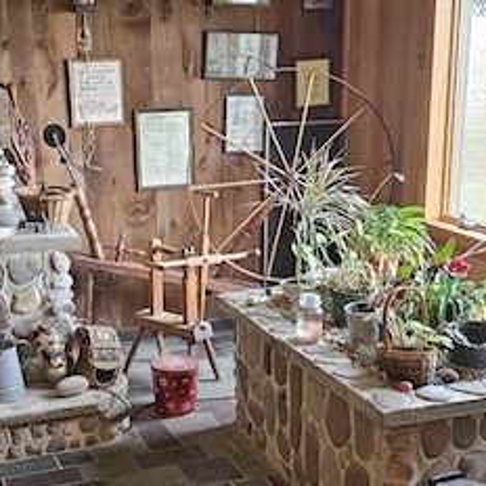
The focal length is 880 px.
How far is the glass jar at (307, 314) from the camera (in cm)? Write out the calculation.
Opposite edges: (310, 291), (308, 344)
True size: about 19.5 cm
Size in the image = sqrt((310 - 308)^2 + (344 - 291)^2) = 53 px
Depth = focal length * true size / size in the image = 880 * 19.5 / 53 = 323.8 cm
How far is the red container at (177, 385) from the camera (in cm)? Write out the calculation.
Opposite edges: (173, 354), (173, 417)
True size: about 28.7 cm
Size in the image = 417 - 354 = 63 px
Depth = focal length * true size / size in the image = 880 * 28.7 / 63 = 400.9 cm
